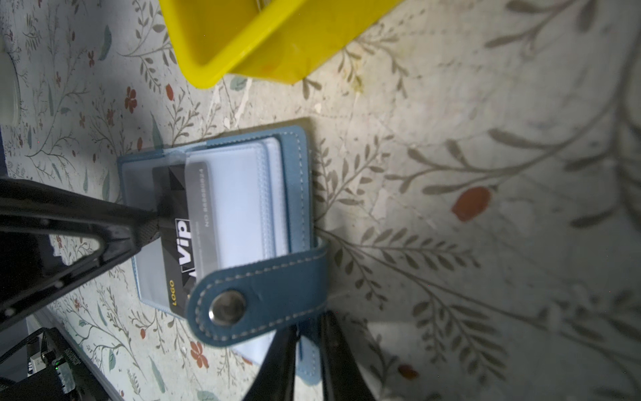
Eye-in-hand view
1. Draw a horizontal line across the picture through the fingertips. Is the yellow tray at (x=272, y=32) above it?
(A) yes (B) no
(A) yes
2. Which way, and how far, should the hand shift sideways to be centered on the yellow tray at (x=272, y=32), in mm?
9 mm left
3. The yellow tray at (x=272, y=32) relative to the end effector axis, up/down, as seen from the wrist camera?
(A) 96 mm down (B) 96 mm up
(B) 96 mm up
